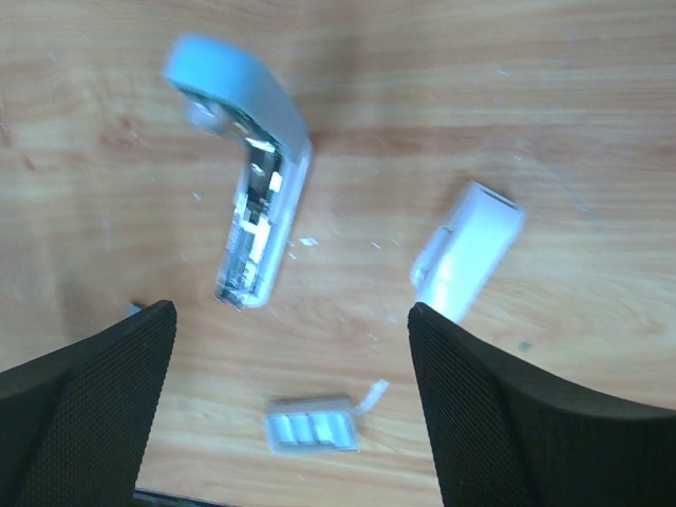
Taking depth into account, the point at (491, 200) and the point at (194, 338) are 20.0 centimeters apart.
The image puts the point at (161, 467) at a depth of 33.8 centimeters.
From the look of it, the point at (364, 207) is 24.6 centimeters from the camera.
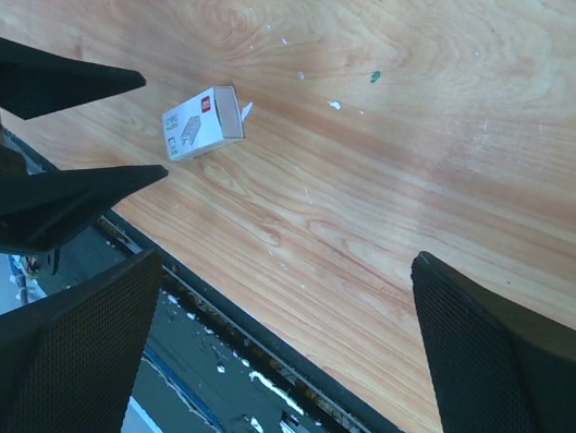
Taking depth into account, the point at (100, 111) and the point at (440, 309) are 34.2 centimeters apart.
The image puts the point at (174, 304) at a depth of 34.9 centimeters.
From the look of it, the point at (132, 144) is 35.6 centimeters from the camera.
